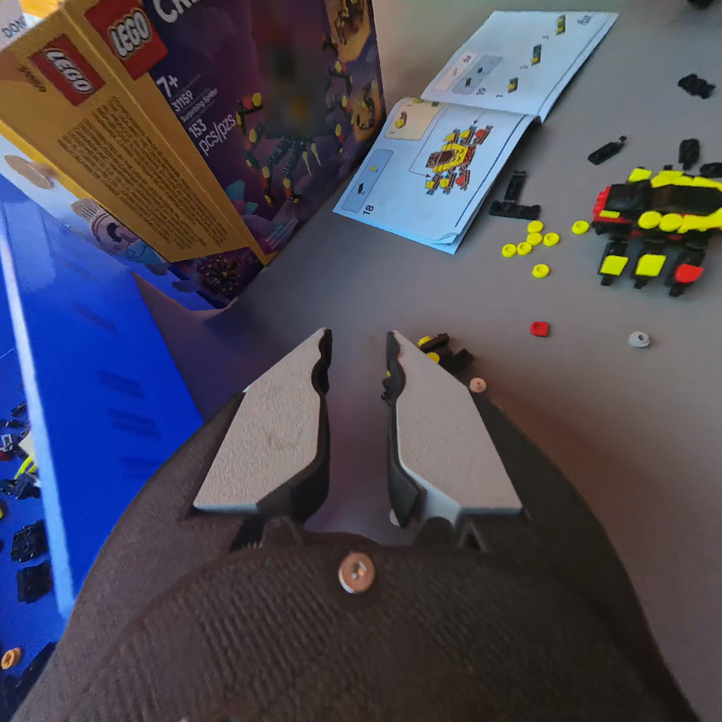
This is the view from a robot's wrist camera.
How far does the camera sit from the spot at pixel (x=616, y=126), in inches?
8.0 inches from the camera.
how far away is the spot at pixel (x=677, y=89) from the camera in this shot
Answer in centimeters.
Approximately 20.3 centimeters.
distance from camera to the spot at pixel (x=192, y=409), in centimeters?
Close to 18.9 centimeters.
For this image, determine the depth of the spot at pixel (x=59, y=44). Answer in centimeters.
I'd estimate 10.8 centimeters.
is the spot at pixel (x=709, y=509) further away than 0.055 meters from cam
Yes.
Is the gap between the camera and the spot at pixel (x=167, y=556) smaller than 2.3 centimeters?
No.
